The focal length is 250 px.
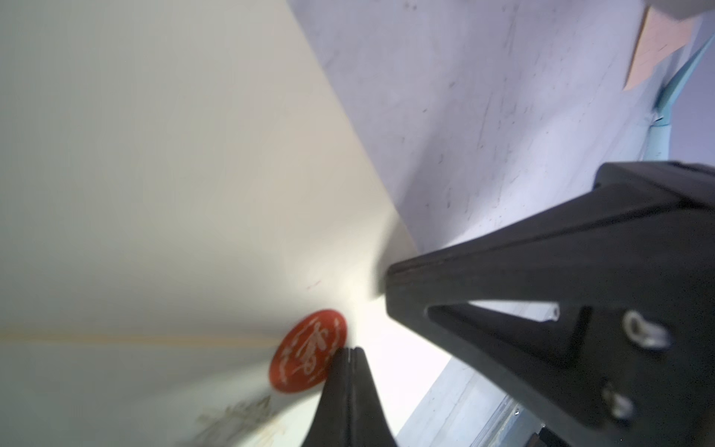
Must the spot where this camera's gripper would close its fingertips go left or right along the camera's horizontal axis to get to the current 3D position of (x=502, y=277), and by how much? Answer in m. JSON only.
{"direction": "right", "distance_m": 0.040}

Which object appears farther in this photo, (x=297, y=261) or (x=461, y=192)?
(x=461, y=192)

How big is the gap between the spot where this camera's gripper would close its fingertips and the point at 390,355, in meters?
0.033

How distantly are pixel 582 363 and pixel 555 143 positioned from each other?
133 mm

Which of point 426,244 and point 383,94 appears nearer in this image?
point 383,94

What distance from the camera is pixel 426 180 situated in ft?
0.317

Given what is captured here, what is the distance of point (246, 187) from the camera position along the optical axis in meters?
0.059

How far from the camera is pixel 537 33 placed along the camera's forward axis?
11.0 centimetres

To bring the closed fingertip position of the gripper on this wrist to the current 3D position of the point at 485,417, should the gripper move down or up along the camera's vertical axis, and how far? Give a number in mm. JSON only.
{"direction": "down", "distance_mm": 150}

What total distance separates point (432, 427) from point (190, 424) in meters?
0.181

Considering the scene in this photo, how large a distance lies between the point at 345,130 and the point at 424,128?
33 millimetres

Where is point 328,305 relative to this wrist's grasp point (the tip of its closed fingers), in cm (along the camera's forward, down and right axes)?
(-0.9, -2.3, -0.8)

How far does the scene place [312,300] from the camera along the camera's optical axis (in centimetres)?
8.1

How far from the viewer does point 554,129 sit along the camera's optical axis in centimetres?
15.2

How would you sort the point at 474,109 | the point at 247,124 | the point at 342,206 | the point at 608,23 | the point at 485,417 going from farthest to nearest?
the point at 485,417 → the point at 608,23 → the point at 474,109 → the point at 342,206 → the point at 247,124

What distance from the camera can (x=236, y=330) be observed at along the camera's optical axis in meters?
0.069

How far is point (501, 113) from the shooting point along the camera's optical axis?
0.113m

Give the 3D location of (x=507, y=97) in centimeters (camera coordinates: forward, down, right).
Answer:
(11.1, -5.1, 6.9)

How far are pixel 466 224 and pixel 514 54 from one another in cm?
7.1

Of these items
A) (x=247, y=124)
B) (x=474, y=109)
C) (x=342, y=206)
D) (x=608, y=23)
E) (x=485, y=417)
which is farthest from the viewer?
(x=485, y=417)

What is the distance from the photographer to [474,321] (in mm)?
89

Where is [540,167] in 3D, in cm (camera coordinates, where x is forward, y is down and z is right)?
(15.7, -3.1, 11.8)

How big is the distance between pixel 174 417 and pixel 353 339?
0.191 ft

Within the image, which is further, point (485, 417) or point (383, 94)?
point (485, 417)

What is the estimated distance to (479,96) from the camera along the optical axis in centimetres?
9.9

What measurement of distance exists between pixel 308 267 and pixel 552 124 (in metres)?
0.164

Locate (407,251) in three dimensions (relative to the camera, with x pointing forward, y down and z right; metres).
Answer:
(0.103, 0.012, 0.023)
